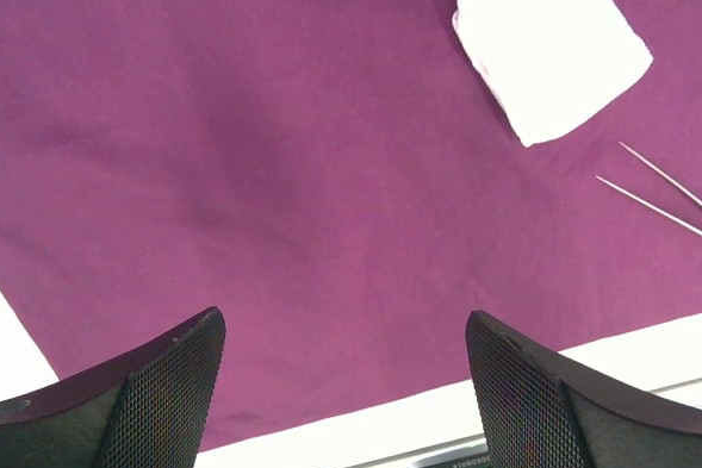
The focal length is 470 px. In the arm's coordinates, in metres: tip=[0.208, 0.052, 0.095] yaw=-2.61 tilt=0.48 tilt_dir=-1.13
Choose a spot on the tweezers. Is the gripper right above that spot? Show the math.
Tweezers: pixel (608, 183)
Where the gripper would land: (337, 236)
Offset right in the picture ≈ 0.132 m
Offset up in the picture ≈ 0.026 m
Picture right, in the arm's axes = (cos(yaw), sin(yaw)) = (cos(-2.61), sin(-2.61)) = (-0.862, -0.507)
Picture up, in the arm's axes = (-sin(yaw), cos(yaw)) = (0.507, -0.862)
Move = offset right × picture right + offset up × picture up = 0.132 × (-0.862, -0.507) + 0.026 × (0.507, -0.862) = (-0.101, -0.089) m
Target = tip + move = (0.208, 0.052) + (-0.101, -0.089) = (0.107, -0.037) m
Length of the move = √((-0.101)² + (-0.089)²) = 0.135 m
Lined up (within 0.02 m)? 0.135 ≥ 0.02, so no
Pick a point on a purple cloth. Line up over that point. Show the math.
Purple cloth: pixel (283, 149)
Where the gripper would land: (337, 236)
Offset right in the picture ≈ -0.025 m
Offset up in the picture ≈ 0.042 m
Picture right, in the arm's axes = (cos(yaw), sin(yaw)) = (cos(-2.61), sin(-2.61)) = (-0.862, -0.507)
Picture up, in the arm's axes = (-sin(yaw), cos(yaw)) = (0.507, -0.862)
Move = offset right × picture right + offset up × picture up = -0.025 × (-0.862, -0.507) + 0.042 × (0.507, -0.862) = (0.043, -0.024) m
Target = tip + move = (0.208, 0.052) + (0.043, -0.024) = (0.251, 0.028) m
Length of the move = √(0.043² + (-0.024)²) = 0.049 m
Lined up already (within 0.02 m)? 0.049 ≥ 0.02, so no
